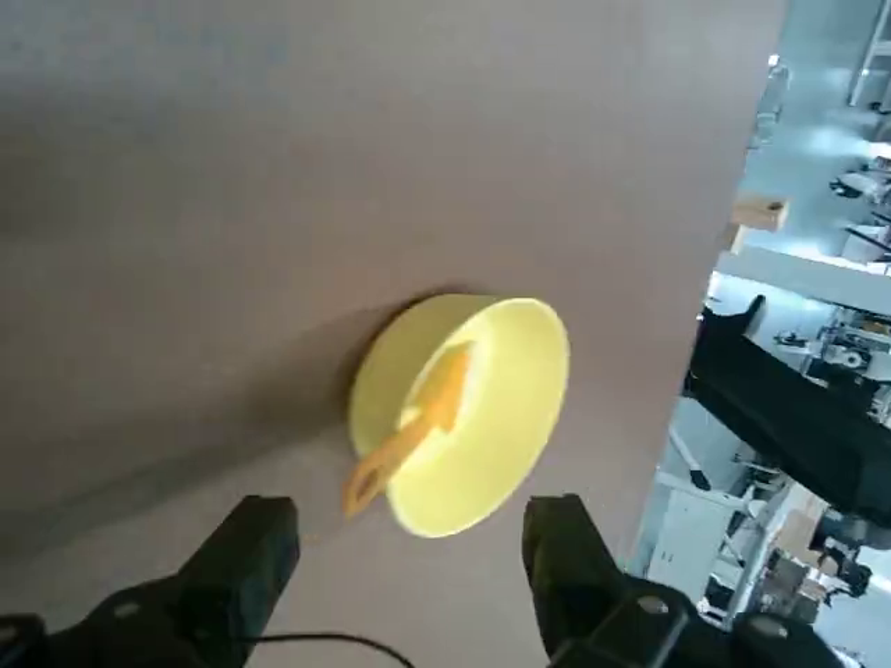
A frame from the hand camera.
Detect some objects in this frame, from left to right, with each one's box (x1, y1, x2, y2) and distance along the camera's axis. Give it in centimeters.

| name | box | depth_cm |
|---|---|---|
| orange spatula | [342, 342, 473, 518] | 25.3 |
| yellow bowl | [349, 295, 569, 537] | 29.4 |
| wooden block | [720, 223, 748, 253] | 176.1 |
| wooden block | [731, 196, 789, 232] | 198.7 |

